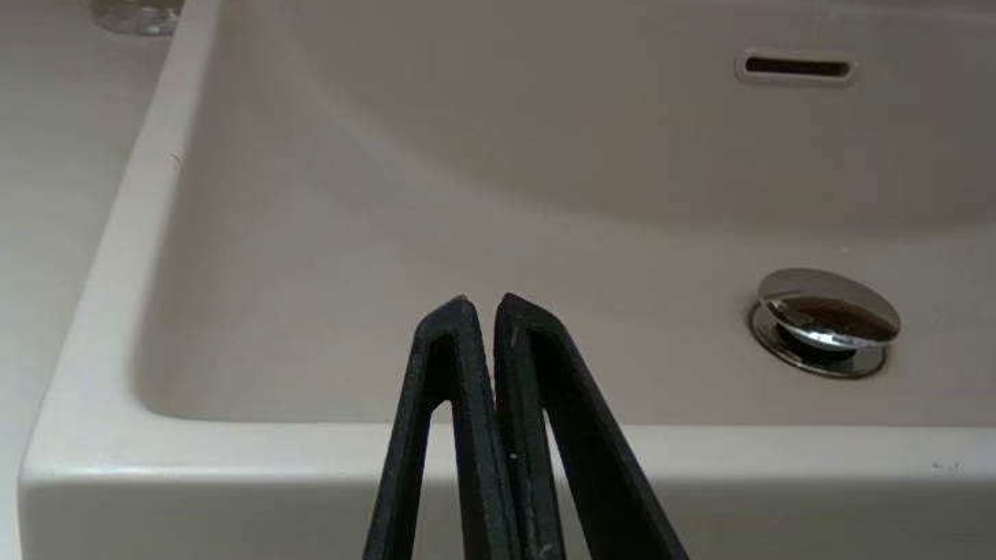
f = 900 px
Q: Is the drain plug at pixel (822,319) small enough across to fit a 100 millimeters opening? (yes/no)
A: yes
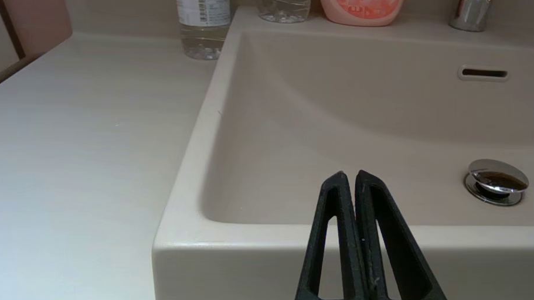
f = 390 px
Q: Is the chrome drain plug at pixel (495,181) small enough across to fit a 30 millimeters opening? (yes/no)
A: no
